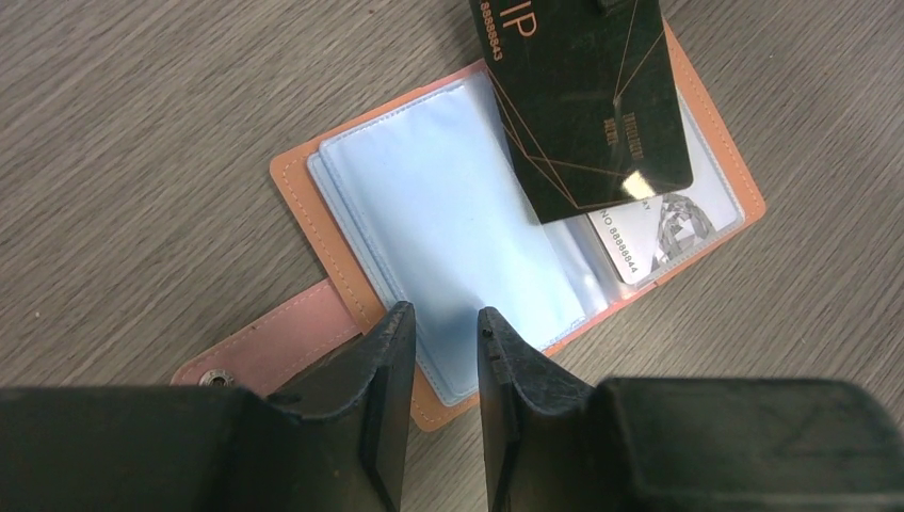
Query: Using clock directions with 12 straight ahead, is the white VIP credit card @ (657, 229) nearer 3 o'clock or 9 o'clock for someone behind the camera facing the same way?
Result: 3 o'clock.
Query: Counting pixel rows from the top of the image, which of the black VIP credit card @ (576, 52) or the white VIP credit card @ (657, 229) has the higher row index?
Result: The white VIP credit card.
Query: Which side of the white VIP credit card @ (657, 229) is its near side to the gripper, right or left, as the camera sees it?
Result: Left.
